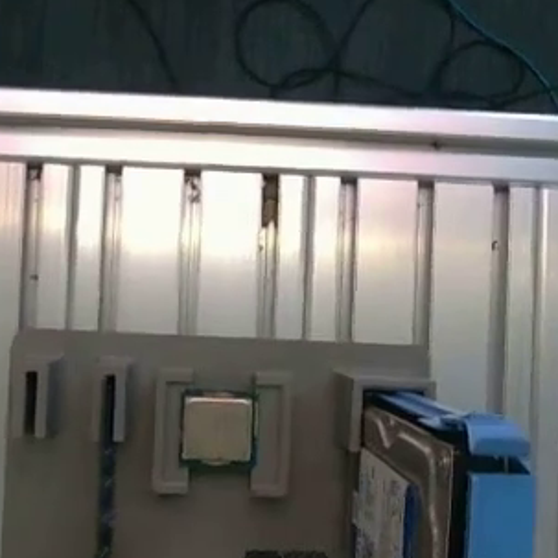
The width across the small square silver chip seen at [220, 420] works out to 33 mm.
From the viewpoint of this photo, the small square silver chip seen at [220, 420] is 347 mm away.
